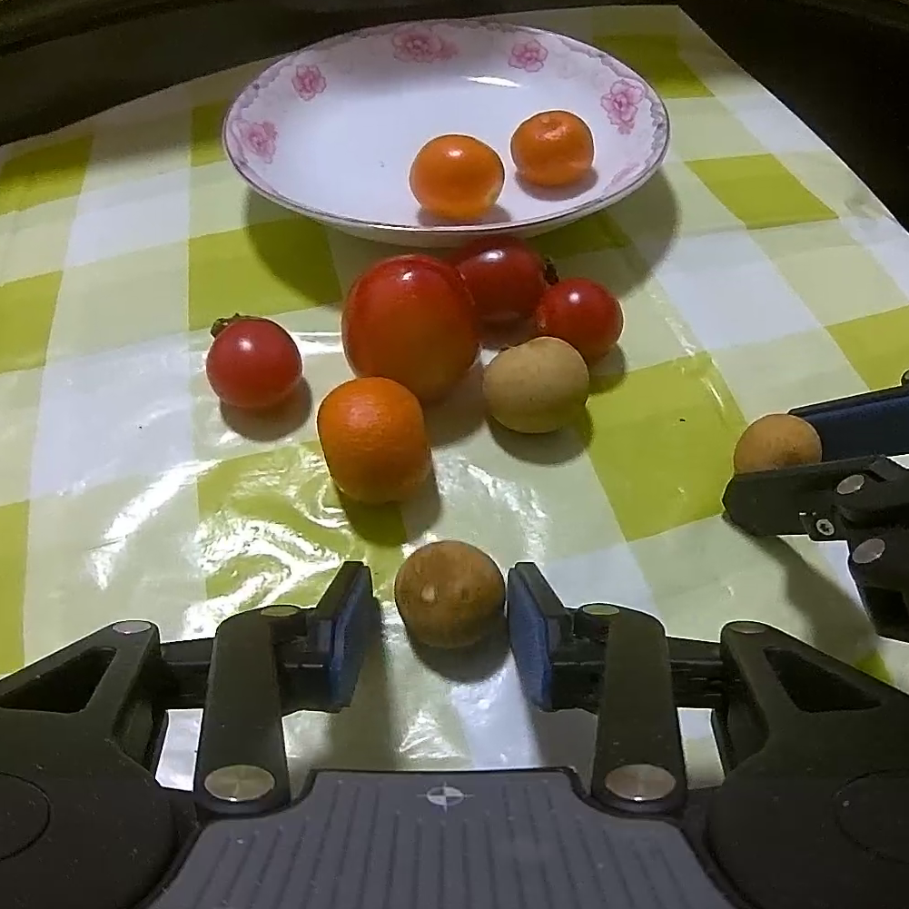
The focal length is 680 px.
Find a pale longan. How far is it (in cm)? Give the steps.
Position in the image: (534, 383)
Edge pixels: (482, 385), (590, 385)
Span in the image = 590 − 482 = 108 px
Physical span ≈ 3.1 cm
Distance = focal length × physical span ÷ span in the image = 680 × 3.1 ÷ 108 = 19.5 cm
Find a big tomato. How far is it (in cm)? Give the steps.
Position in the image: (411, 327)
Edge pixels: (347, 295), (478, 351)
Span in the image = √((478 − 347)² + (351 − 295)²) = 142 px
Physical span ≈ 4.0 cm
Distance = focal length × physical span ÷ span in the image = 680 × 4.0 ÷ 142 = 19.2 cm
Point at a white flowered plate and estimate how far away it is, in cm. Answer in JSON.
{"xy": [347, 93], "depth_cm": 29.6}
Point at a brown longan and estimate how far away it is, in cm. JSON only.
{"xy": [448, 595], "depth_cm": 14.0}
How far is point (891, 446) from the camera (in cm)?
15.6
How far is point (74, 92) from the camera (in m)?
0.30
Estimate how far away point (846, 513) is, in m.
0.12
